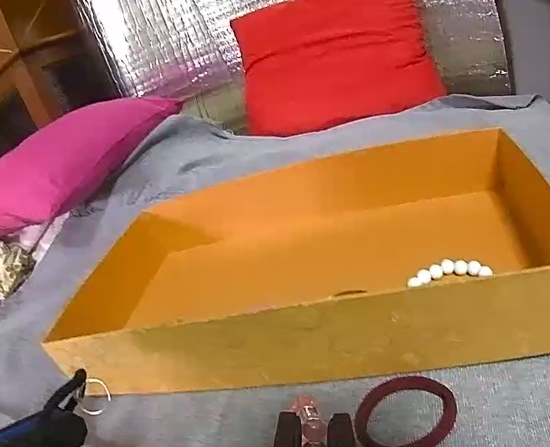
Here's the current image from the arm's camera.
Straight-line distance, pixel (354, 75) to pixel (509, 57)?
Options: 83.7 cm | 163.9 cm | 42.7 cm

42.7 cm

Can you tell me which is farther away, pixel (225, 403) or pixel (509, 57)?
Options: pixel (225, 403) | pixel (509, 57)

pixel (509, 57)

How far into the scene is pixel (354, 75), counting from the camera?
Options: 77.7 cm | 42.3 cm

77.7 cm

